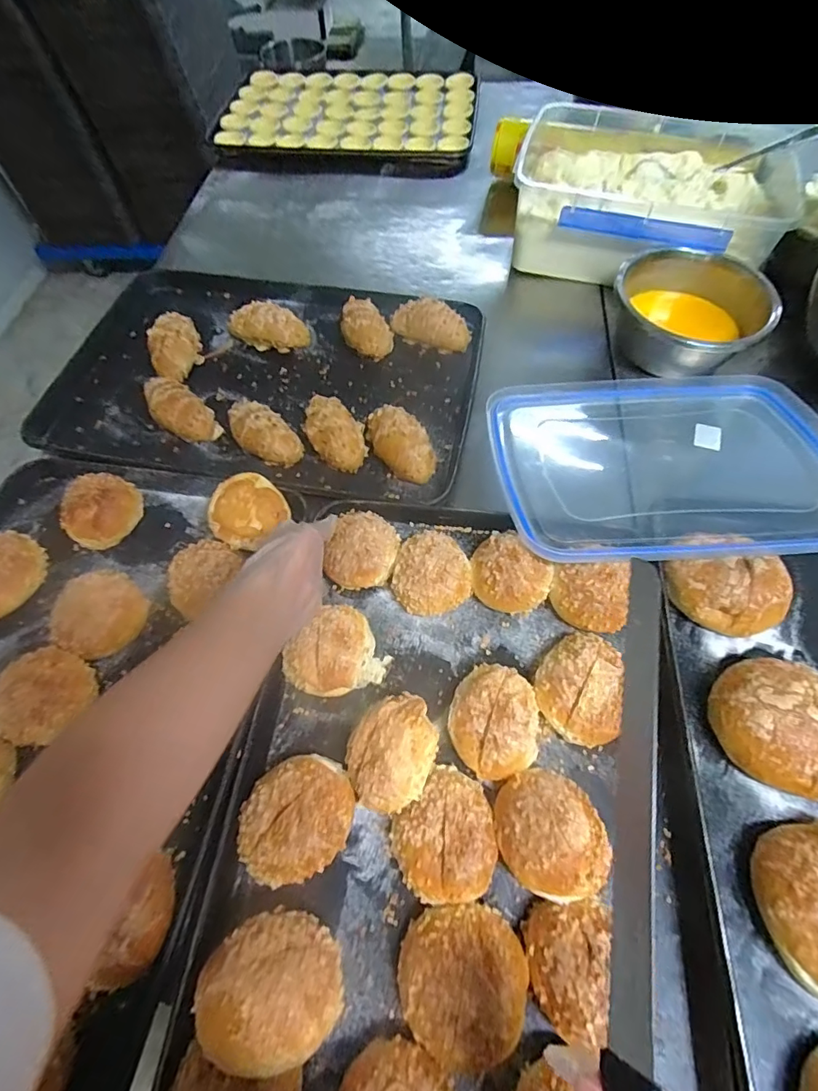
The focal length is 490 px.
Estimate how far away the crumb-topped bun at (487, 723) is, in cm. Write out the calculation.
Endpoints: (493, 663), (493, 782)
True span ≈ 11.3 cm
Span in pixels = 782 − 663 = 119 px
Depth = focal length × true span ÷ span in pixels = 490 × 11.3 ÷ 119 = 46.5 cm
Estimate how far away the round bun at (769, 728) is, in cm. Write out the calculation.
Endpoints: (762, 656), (762, 784)
True span ≈ 11.6 cm
Span in pixels = 784 − 656 = 128 px
Depth = focal length × true span ÷ span in pixels = 490 × 11.6 ÷ 128 = 44.4 cm
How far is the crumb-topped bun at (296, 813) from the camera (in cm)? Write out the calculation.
Endpoints: (297, 755), (297, 884)
True span ≈ 11.2 cm
Span in pixels = 884 − 755 = 129 px
Depth = focal length × true span ÷ span in pixels = 490 × 11.2 ÷ 129 = 42.5 cm
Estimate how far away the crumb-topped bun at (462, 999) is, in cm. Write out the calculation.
Endpoints: (462, 904), (463, 1075)
True span ≈ 12.9 cm
Span in pixels = √((463 − 462)² + (1075 − 904)²) = 171 px
Depth = focal length × true span ÷ span in pixels = 490 × 12.9 ÷ 171 = 37.0 cm
